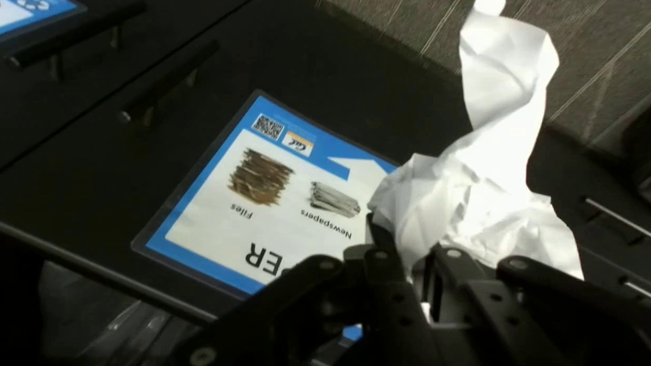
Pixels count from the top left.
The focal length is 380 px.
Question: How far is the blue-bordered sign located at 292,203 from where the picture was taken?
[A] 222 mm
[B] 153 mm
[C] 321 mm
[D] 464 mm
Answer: C

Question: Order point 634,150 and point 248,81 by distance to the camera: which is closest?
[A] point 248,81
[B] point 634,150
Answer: A

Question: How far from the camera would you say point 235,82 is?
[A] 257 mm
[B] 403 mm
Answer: B

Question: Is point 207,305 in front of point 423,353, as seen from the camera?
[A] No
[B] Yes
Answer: A

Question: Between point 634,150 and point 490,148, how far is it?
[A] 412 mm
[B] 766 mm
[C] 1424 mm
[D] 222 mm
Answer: B

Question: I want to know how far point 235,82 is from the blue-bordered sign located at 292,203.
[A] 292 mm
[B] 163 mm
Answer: B

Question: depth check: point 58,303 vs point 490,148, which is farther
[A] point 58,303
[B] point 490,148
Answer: A

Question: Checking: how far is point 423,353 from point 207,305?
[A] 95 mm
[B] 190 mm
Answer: B

